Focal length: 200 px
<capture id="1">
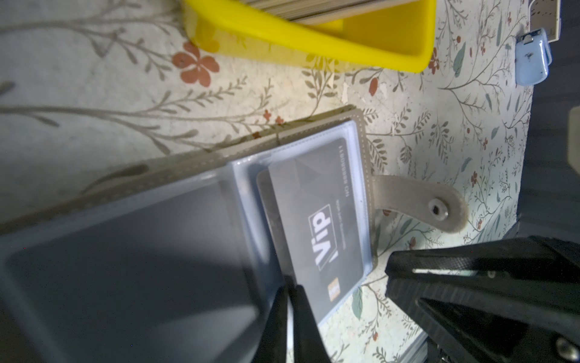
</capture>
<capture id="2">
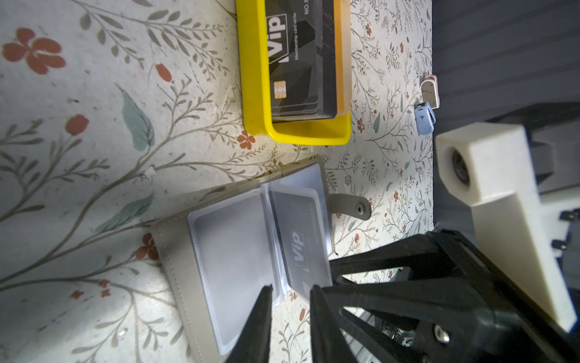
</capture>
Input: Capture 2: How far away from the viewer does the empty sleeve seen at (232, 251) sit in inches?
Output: 5.5 inches
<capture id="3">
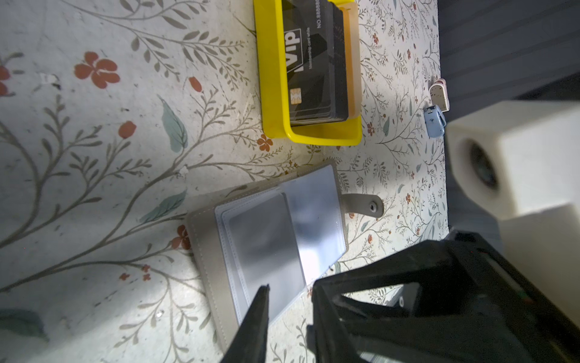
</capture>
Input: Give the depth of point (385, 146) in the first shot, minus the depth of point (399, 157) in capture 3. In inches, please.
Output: -8.1 inches
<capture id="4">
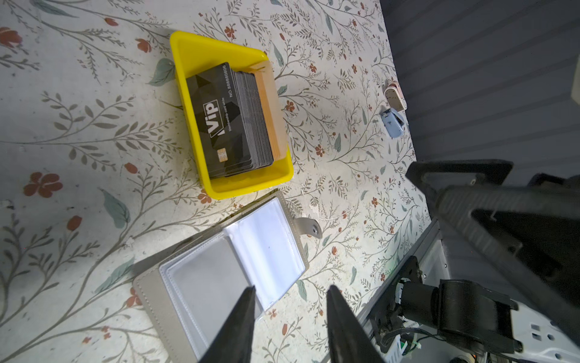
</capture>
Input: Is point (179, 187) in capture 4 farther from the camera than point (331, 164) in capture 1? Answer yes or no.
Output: Yes
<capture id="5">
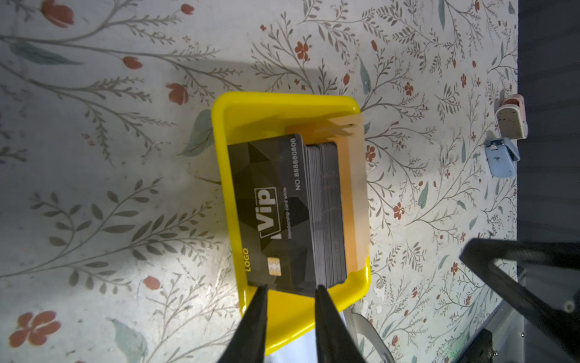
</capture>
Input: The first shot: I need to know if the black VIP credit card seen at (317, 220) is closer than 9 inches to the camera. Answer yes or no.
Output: Yes
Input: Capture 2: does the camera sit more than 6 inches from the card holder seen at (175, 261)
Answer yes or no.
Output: No
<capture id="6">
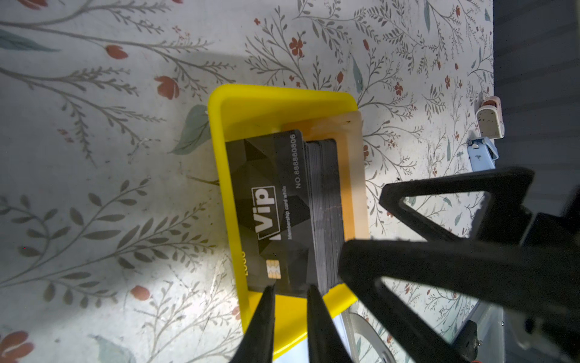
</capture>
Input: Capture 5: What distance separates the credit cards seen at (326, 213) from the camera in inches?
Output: 4.8 inches
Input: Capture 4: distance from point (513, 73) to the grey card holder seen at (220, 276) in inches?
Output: 25.6 inches
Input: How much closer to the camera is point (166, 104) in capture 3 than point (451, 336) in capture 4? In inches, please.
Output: 7.0 inches
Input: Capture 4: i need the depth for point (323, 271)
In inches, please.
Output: 11.3 inches
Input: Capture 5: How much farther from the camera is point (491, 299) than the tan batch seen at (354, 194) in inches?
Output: 9.4 inches
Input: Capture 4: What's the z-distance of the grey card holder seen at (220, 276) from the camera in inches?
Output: 7.4 inches
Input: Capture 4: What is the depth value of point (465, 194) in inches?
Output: 4.2 inches
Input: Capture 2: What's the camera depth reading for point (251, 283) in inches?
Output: 5.9 inches
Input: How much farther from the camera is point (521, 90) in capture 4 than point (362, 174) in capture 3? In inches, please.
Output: 5.9 inches
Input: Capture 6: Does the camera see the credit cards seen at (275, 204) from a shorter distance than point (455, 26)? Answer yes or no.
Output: Yes
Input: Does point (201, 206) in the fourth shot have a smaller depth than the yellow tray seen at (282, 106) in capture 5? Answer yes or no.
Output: No
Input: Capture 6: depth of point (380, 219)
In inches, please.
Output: 8.7 inches
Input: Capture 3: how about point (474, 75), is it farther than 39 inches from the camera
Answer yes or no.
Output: No
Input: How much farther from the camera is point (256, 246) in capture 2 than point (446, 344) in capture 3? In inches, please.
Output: 3.0 inches
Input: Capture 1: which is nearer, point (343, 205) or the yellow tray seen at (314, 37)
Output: The yellow tray seen at (314, 37)
